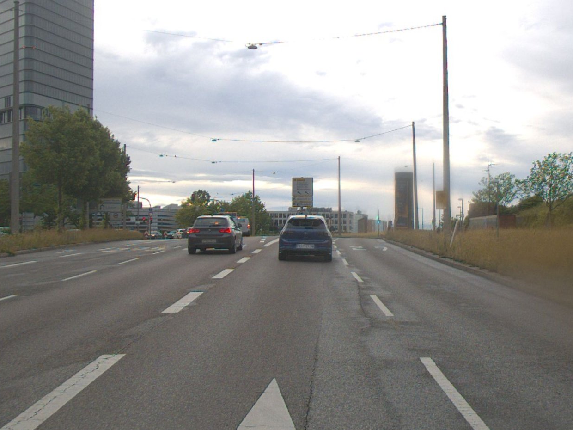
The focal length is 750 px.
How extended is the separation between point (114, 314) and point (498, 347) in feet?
18.2

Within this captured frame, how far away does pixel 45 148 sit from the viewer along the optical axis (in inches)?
1971

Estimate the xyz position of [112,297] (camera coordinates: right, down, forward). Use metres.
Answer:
(-2.91, 1.32, 12.87)

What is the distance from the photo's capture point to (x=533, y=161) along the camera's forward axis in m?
46.7

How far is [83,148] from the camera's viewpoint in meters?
49.4

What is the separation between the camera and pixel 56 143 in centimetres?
5006

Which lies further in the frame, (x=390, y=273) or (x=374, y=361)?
(x=390, y=273)

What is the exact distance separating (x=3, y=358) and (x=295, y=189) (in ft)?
224

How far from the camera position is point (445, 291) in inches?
554

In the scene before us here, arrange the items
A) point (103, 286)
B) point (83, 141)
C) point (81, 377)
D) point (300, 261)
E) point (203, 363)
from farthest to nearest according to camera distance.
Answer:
point (83, 141)
point (300, 261)
point (103, 286)
point (203, 363)
point (81, 377)

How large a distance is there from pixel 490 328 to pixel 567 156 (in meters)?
40.6

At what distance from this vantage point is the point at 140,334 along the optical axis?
9024mm

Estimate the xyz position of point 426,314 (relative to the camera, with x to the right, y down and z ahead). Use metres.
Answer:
(2.01, 1.36, 10.56)

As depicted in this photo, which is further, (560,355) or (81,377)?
(560,355)

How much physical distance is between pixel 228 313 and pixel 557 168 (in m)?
39.4

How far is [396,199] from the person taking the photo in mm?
57163

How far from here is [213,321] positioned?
10090 millimetres

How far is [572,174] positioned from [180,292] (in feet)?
125

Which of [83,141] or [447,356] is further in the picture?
[83,141]

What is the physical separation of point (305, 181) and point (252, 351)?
223ft

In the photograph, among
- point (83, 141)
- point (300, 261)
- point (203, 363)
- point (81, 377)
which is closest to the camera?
point (81, 377)

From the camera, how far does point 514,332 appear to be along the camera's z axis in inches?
353

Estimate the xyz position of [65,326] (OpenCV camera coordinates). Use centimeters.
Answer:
(-280, 135, 979)
